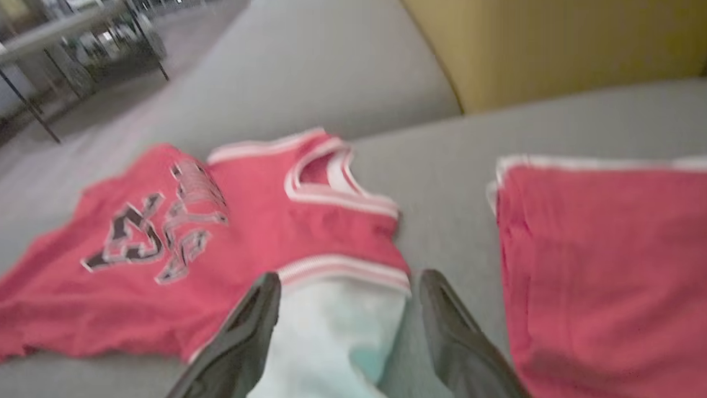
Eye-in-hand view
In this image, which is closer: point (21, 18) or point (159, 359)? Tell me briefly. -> Point (159, 359) sits closer.
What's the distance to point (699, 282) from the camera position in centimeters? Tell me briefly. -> 17.1 centimeters.
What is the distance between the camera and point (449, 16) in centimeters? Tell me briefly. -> Estimated at 56.5 centimeters.
